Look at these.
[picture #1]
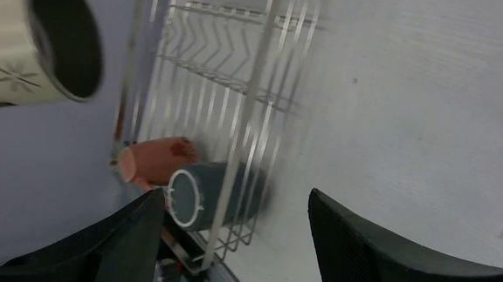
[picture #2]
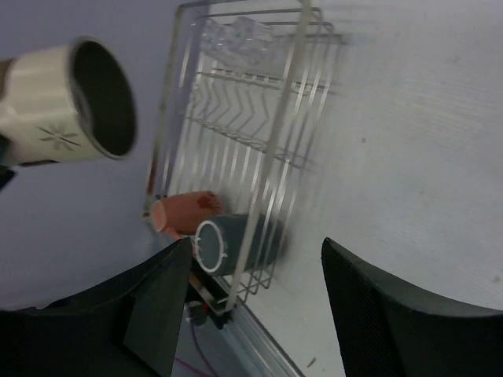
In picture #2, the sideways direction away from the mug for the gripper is right.
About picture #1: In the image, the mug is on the left.
